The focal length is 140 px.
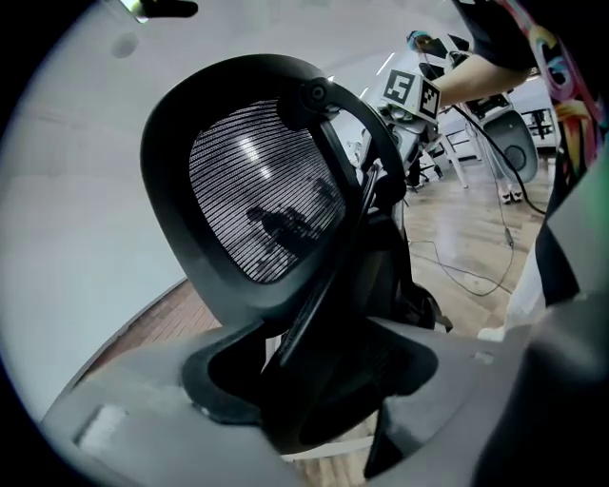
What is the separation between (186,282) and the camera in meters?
1.179
